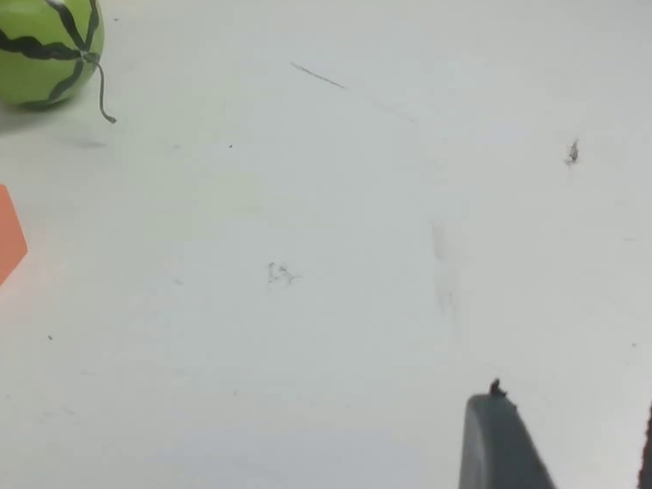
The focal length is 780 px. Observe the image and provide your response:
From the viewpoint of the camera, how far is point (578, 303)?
0.30 m

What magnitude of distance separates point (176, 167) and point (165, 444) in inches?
5.93

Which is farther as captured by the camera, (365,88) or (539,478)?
(365,88)

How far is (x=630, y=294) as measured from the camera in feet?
0.99

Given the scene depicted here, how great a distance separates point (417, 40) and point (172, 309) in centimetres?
23.5

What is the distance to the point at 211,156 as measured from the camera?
36.9cm

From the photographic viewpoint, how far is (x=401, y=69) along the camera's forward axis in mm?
424

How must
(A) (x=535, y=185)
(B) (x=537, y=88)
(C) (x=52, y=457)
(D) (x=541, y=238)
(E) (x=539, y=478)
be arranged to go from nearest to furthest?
(E) (x=539, y=478) → (C) (x=52, y=457) → (D) (x=541, y=238) → (A) (x=535, y=185) → (B) (x=537, y=88)

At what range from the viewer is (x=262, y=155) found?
0.37m

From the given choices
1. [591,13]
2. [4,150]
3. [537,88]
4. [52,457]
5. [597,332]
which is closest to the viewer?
[52,457]

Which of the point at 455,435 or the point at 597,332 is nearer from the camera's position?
the point at 455,435

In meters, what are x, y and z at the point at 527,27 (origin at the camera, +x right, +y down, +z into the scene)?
(0.113, -0.122, 0.458)

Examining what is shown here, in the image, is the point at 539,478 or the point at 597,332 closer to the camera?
the point at 539,478

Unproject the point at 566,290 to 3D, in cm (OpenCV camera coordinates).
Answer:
(9.0, 1.7, 30.3)

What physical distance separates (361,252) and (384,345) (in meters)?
0.05

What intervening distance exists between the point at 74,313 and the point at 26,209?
2.84 inches

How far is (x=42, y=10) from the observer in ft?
1.16

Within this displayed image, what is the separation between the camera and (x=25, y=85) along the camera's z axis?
1.208ft

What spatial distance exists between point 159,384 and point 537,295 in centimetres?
14.3

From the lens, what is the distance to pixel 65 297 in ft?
0.98

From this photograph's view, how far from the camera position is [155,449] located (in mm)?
250

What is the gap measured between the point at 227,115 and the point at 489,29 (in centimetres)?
16.5

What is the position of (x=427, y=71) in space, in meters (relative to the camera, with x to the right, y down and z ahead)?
(0.053, -0.091, 0.422)
